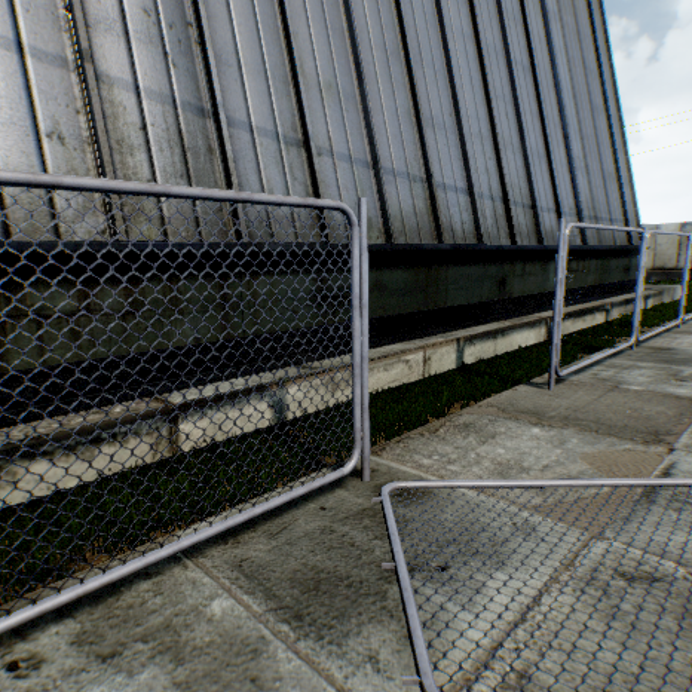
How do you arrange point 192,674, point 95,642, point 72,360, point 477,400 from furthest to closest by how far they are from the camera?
1. point 477,400
2. point 72,360
3. point 95,642
4. point 192,674

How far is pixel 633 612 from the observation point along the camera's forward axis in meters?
2.45

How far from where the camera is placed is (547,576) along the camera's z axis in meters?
2.72

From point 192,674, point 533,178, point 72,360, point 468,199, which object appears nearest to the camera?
point 192,674

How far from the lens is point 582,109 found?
1544 centimetres

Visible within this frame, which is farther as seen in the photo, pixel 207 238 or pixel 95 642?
pixel 207 238

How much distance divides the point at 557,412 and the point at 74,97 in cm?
611

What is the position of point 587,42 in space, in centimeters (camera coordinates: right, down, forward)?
(784, -994, 1658)

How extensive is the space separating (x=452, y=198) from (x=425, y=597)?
8.12 m

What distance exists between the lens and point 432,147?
9071 millimetres

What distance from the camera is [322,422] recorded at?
5407 mm

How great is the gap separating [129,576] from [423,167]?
8.08 meters

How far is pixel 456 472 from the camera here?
159 inches

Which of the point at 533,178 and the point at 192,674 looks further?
the point at 533,178

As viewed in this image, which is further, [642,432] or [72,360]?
[642,432]

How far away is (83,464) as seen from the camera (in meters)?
3.81

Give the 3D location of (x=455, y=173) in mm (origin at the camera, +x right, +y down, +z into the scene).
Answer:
(2076, -3344, 9527)

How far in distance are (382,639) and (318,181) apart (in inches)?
226

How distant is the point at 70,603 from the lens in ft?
7.92

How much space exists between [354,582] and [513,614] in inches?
32.2

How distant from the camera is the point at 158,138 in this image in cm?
511

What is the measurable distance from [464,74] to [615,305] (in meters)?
7.72

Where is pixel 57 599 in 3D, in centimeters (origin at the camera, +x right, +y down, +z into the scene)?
(-142, 124, 219)
